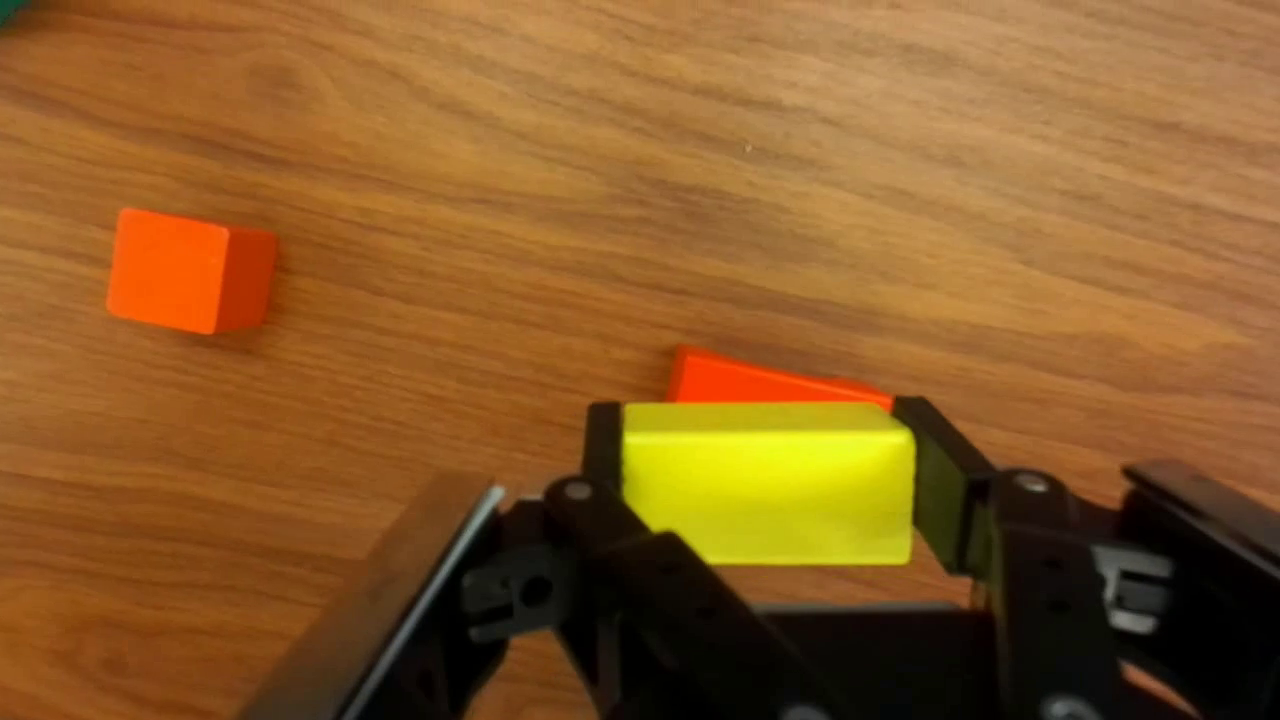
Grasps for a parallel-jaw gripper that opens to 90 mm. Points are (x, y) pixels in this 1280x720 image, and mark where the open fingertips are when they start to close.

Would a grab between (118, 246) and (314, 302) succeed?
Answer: Yes

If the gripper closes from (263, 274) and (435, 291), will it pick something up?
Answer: No

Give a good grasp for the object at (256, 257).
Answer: [[158, 349], [291, 200]]

